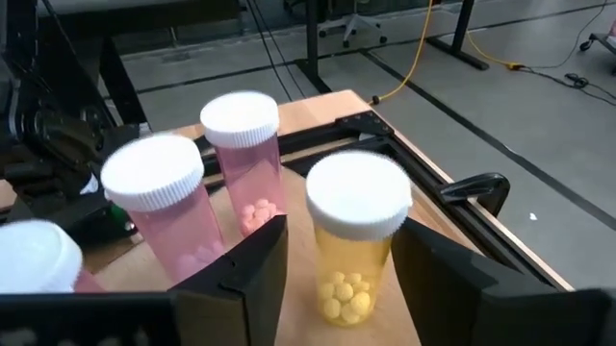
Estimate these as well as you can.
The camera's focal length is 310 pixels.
What is the fingertip distance to the pink bottle located at <152, 171>?
About 63 mm from the pink bottle located at <152, 171>.

I'm trying to aim at the yellow medicine bottle located at <358, 183> — tell me the sideways and up/down shift.
That's 1 mm right and 25 mm up.

